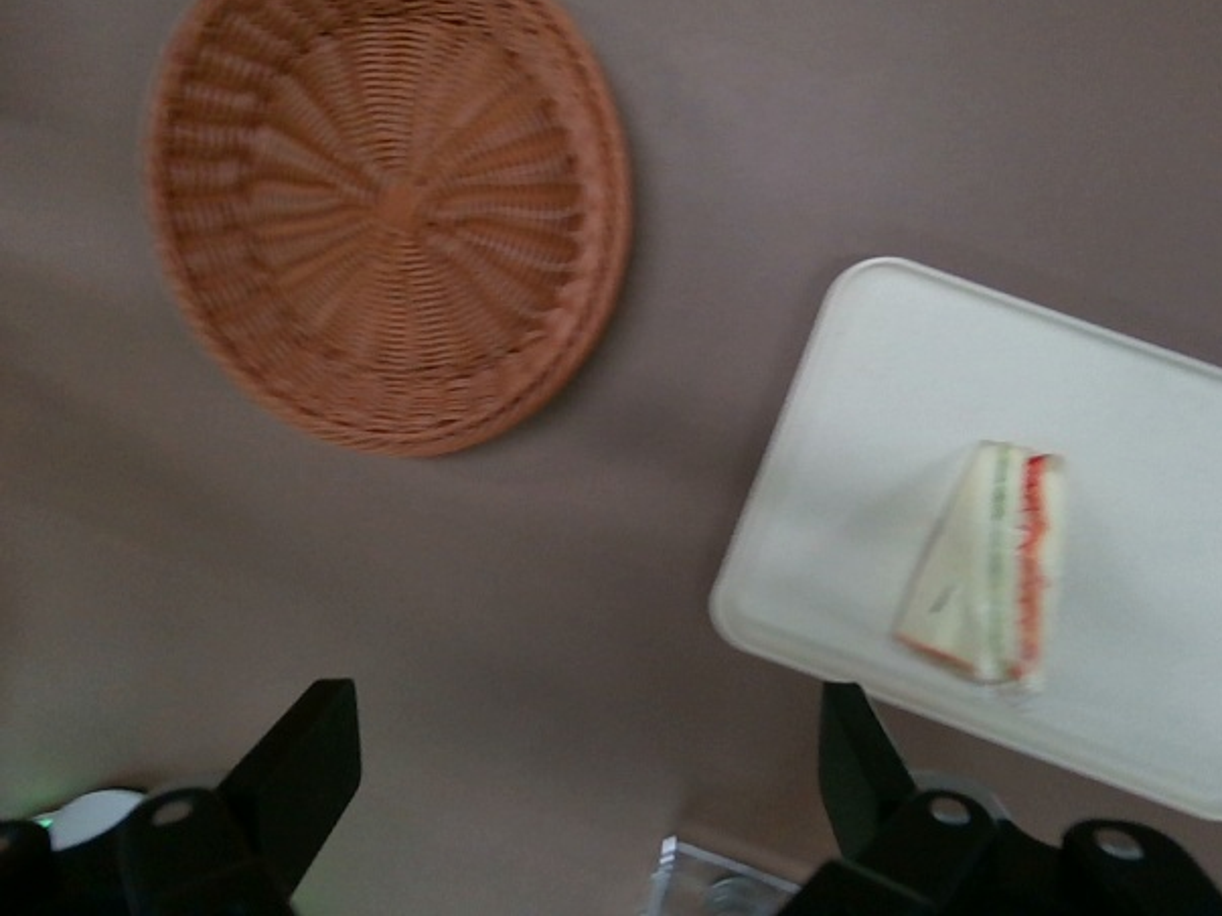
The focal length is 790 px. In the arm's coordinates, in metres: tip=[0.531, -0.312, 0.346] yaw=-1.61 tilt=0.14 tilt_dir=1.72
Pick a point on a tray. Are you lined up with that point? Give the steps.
Tray: pixel (1194, 452)
Going straight down, the gripper lands at: (708, 419)
Error right in the picture: about 0.286 m
Error up in the picture: about -0.017 m
Picture right, in the arm's axes = (cos(yaw), sin(yaw)) = (cos(-1.61), sin(-1.61)) = (-0.039, -0.999)
Picture up, in the arm's axes = (-sin(yaw), cos(yaw)) = (0.999, -0.039)
Move = error right * picture right + error up * picture up = 0.286 * (-0.039, -0.999) + (-0.017) * (0.999, -0.039) = (-0.028, -0.285) m
Target = tip + move = (0.531, -0.312) + (-0.028, -0.285) = (0.503, -0.597) m
Distance to move = sqrt((-0.028)^2 + (-0.285)^2) = 0.286 m
Lined up (within 0.02 m)? 0.286 >= 0.02, so no
